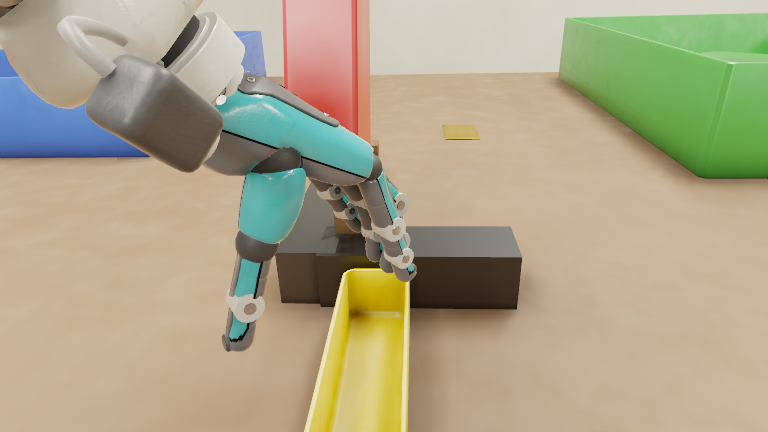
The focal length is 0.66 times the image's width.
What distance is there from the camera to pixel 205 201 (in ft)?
2.13

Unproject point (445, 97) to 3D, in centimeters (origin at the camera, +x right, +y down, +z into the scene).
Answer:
(14.1, -27.2, 116.7)

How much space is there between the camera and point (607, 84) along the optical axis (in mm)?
995

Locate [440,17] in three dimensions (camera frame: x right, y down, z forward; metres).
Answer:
(0.248, -0.873, 2.237)

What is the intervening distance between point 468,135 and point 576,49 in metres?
0.50

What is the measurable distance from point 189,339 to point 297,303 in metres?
0.09

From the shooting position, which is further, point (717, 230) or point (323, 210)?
point (717, 230)

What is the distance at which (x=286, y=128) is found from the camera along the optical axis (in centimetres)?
16.2

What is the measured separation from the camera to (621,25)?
1281 mm

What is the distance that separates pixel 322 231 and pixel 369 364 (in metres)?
0.14

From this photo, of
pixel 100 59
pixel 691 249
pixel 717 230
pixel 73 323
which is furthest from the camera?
pixel 717 230

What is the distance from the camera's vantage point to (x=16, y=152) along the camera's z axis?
0.82 m

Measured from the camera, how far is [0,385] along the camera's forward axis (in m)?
0.36

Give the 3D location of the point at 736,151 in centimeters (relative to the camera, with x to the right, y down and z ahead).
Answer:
(45.2, -8.3, 65.3)

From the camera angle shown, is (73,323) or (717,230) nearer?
(73,323)

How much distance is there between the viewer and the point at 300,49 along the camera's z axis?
26.9 centimetres

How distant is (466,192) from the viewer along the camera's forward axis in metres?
0.65

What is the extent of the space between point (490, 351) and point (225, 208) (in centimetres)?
38.7

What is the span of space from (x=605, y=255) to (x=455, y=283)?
0.594 feet

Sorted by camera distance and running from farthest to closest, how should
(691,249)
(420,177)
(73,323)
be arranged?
(420,177) > (691,249) > (73,323)

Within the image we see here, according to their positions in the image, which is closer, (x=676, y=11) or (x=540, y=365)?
(x=540, y=365)

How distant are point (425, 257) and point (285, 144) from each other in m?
0.26

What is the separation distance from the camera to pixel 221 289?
1.518ft
